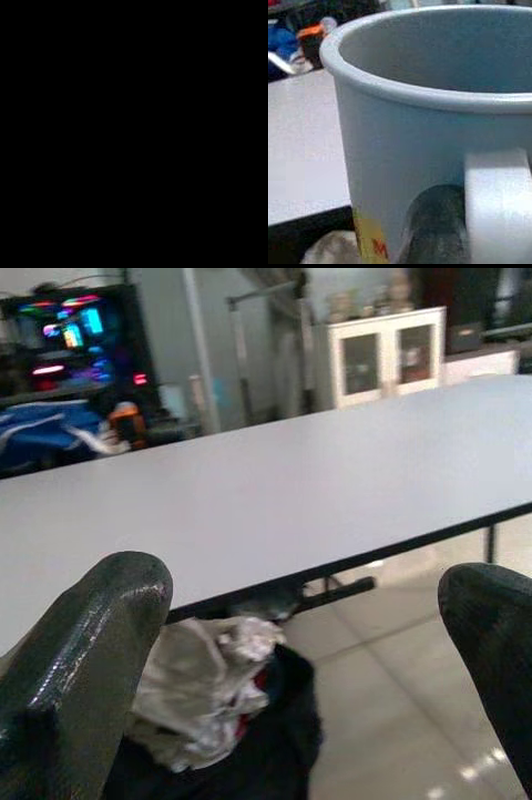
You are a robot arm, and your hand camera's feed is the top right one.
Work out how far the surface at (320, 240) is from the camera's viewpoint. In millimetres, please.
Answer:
roughly 1059mm
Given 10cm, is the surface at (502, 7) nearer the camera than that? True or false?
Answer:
false
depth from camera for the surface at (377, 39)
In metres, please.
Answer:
roughly 0.138m
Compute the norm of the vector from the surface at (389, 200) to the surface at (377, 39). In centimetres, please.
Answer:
roughly 4.9cm
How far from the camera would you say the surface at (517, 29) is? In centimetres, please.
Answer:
roughly 14.4cm
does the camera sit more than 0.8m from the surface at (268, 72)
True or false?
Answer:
true
